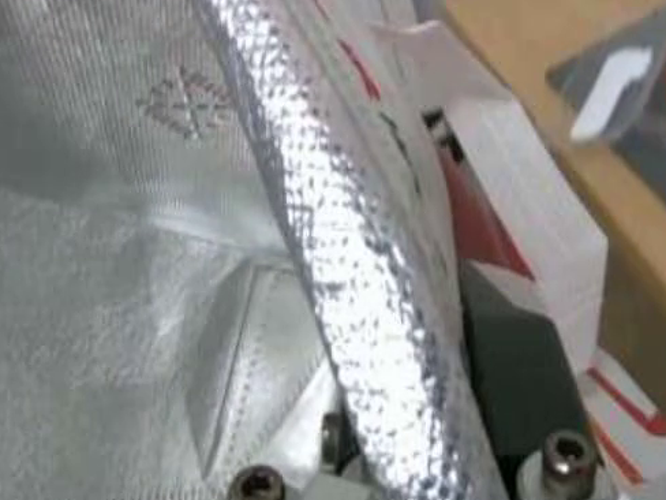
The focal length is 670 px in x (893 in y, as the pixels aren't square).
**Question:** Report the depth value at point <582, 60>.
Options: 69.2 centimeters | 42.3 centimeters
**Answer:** 69.2 centimeters

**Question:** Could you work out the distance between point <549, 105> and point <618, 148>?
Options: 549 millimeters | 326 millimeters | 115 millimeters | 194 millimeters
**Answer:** 115 millimeters

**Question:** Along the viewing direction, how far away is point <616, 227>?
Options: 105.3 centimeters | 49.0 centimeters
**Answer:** 49.0 centimeters

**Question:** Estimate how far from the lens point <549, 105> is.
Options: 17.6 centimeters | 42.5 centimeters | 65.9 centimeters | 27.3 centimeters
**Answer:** 65.9 centimeters

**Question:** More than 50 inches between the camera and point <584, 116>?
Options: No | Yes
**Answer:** No

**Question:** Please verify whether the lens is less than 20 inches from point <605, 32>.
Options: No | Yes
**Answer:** No

